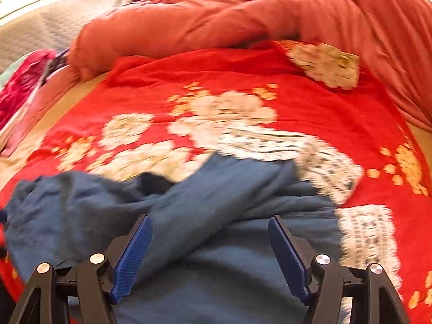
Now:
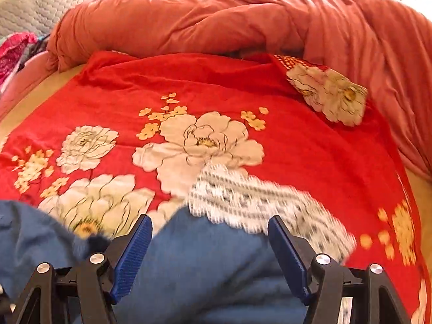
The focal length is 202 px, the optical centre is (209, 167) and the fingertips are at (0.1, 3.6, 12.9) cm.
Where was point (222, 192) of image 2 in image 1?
[244, 140]
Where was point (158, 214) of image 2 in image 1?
[193, 162]
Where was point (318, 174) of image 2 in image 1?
[325, 126]
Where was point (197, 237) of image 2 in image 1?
[227, 168]
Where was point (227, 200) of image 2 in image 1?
[249, 143]
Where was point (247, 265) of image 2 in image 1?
[270, 181]
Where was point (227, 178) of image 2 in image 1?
[247, 130]
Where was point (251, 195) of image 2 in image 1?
[268, 140]
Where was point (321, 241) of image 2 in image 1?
[330, 167]
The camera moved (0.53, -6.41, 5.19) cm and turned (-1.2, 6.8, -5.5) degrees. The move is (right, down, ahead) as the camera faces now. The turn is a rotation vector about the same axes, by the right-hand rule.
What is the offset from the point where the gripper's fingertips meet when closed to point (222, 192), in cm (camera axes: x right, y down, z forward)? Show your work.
In image 1: (244, 140)
Lens distortion: small
Without the rotation = (244, 140) rotated by (1.2, -6.8, 5.5) degrees = (222, 138)
Shift in y = 138 − 192 = -54 px
Pixels from centre = 138 − 167 = -29 px
Depth = (focal length × move down − pixels from centre × move ahead) / shift = (202 × (-6.41) − (-29) × 5.19) / (-54) = (-1294.82 − (-150.51)) / (-54) = -1144.31 / (-54) = 21.2 cm
Right of the camera = (x − centre x) × depth / focal length = (222 − 209) × 21.2 / 202 = 1.4 cm
Down from the camera = (y − centre y) × depth / focal length = (192 − 167) × 21.2 / 202 = 2.6 cm
From the fingertips = (right, down, depth) − fingertips = (1.4, 2.6, 21.2) − (0.1, 3.6, 12.9) = (1.3, -1.0, 8.3) cm
Between the fingers? no
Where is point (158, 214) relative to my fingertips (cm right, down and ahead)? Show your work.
In image 1: (193, 162)
Lens distortion: small
Without the rotation = (193, 162) rotated by (1.2, -6.8, 5.5) degrees = (169, 155)
Shift in y = 155 − 214 = -59 px
Pixels from centre = 155 − 167 = -12 px
Depth = (focal length × move down − pixels from centre × move ahead) / shift = (202 × (-6.41) − (-12) × 5.19) / (-59) = (-1294.82 − (-62.28)) / (-59) = -1232.54 / (-59) = 20.9 cm
Right of the camera ≈ -5.6 cm
Down from the camera ≈ 5.0 cm
From the fingertips = (right, down, depth) − fingertips = (-5.6, 5.0, 20.9) − (0.1, 3.6, 12.9) = (-5.7, 1.4, 8.0) cm
Between the fingers? no
